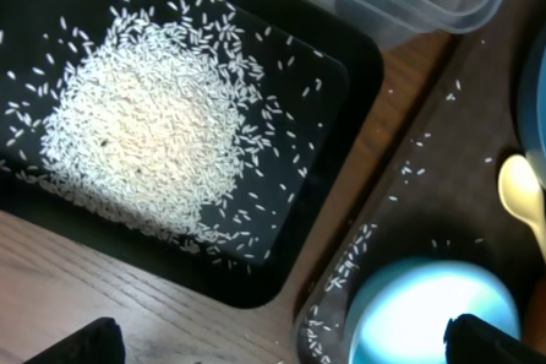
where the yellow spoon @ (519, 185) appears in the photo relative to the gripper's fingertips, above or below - above
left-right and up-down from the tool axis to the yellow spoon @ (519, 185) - right: 0.176 m, down: 0.049 m
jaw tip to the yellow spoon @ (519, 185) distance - 0.267 m
